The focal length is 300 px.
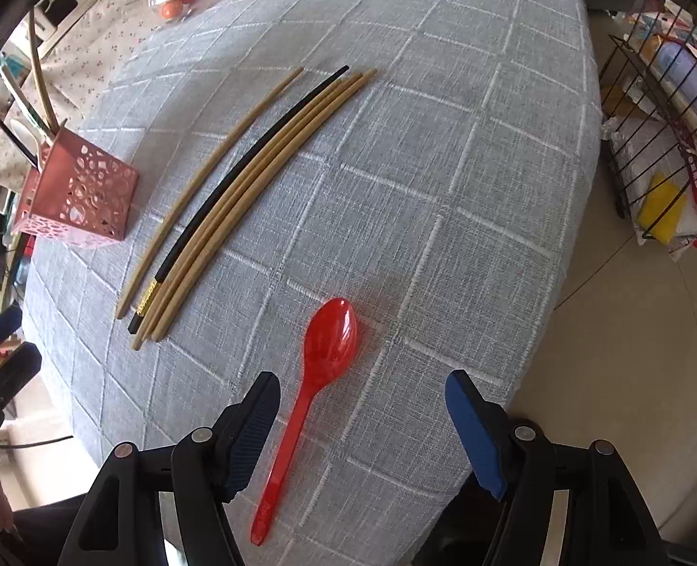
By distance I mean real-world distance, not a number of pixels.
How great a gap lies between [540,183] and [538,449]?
14.3 centimetres

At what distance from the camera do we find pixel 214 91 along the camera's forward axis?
19.5 cm

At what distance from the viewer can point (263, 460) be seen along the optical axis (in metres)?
0.15

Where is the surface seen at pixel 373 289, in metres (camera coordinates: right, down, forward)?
(0.013, 0.004, 0.149)

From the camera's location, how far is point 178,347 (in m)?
0.17

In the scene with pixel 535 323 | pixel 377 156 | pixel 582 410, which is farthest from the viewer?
pixel 582 410

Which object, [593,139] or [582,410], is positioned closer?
[593,139]

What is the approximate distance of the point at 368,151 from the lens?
0.16 metres

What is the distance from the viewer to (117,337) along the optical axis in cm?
18.6

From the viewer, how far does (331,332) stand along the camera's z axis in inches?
5.62

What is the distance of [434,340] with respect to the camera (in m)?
0.14

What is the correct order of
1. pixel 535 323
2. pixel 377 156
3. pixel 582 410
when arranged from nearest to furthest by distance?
pixel 535 323
pixel 377 156
pixel 582 410

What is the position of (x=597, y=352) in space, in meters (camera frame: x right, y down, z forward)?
(0.401, 0.107, 0.340)

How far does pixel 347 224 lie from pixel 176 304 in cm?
11.9

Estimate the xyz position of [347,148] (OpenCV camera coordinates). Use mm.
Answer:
(-2, -80, 162)

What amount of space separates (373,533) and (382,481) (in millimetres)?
41

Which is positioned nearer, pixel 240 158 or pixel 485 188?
pixel 485 188

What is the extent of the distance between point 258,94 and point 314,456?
247 mm

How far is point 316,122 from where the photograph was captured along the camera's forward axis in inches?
6.46

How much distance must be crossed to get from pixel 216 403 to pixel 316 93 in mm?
209

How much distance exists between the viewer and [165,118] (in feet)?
0.67

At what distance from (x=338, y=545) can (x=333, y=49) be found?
1.142 feet

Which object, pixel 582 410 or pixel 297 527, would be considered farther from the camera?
pixel 582 410
